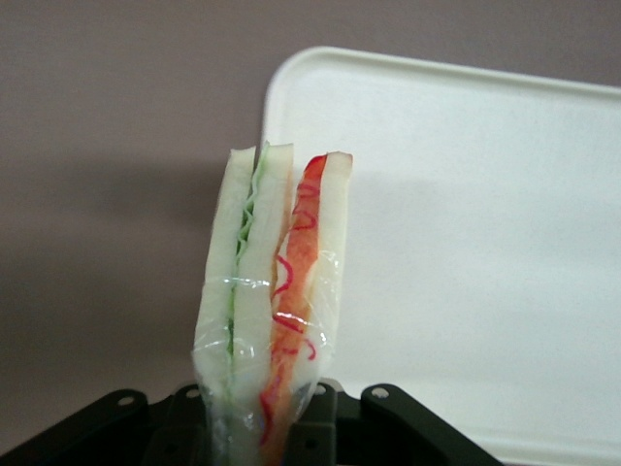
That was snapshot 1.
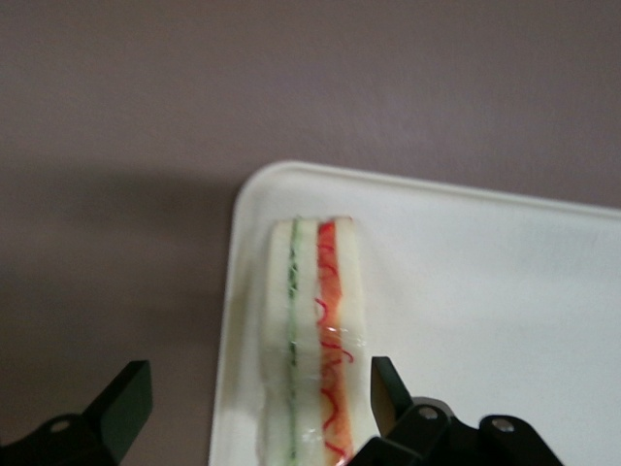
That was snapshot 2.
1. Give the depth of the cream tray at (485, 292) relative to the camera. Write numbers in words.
Twenty-five centimetres.
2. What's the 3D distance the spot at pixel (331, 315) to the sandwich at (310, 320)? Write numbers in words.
One centimetre.
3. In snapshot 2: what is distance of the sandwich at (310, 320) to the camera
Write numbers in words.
Eighteen centimetres.
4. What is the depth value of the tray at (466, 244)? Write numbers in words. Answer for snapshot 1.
Twenty-five centimetres.
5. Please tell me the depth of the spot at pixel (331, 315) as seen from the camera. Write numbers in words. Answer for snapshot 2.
Nineteen centimetres.
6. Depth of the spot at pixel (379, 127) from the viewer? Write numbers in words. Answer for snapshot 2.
Twenty-three centimetres.
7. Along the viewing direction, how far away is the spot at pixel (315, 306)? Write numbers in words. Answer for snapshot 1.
Thirteen centimetres.
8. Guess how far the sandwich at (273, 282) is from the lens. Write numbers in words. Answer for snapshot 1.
Thirteen centimetres.
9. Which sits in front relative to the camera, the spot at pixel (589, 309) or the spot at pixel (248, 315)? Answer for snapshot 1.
The spot at pixel (248, 315).
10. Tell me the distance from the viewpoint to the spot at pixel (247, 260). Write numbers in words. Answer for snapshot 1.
Thirteen centimetres.
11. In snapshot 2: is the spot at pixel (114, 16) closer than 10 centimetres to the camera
No.
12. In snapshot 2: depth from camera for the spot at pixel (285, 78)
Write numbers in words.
Twenty-two centimetres.
